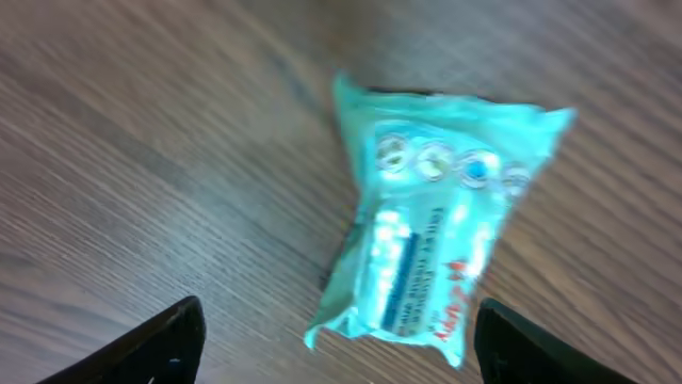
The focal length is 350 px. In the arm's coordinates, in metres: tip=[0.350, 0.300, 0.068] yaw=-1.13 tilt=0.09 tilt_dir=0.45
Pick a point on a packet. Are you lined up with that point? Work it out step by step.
Packet: at (437, 213)
Spot straight below the gripper: (338, 212)
Error right in the image ~ 0.041 m
Error up in the image ~ 0.009 m
Image right, in the arm's axes = (cos(yaw), sin(yaw)) = (cos(-1.13), sin(-1.13)) = (0.427, -0.904)
Image up, in the arm's axes = (-sin(yaw), cos(yaw)) = (0.904, 0.427)
Move = error right * image right + error up * image up = 0.041 * (0.427, -0.904) + 0.009 * (0.904, 0.427) = (0.026, -0.033) m
Target = tip + move = (0.350, 0.300) + (0.026, -0.033) = (0.376, 0.267) m
Length of the move = sqrt(0.026**2 + (-0.033)**2) = 0.042 m
Lined up (within 0.02 m)? 0.042 >= 0.02, so no
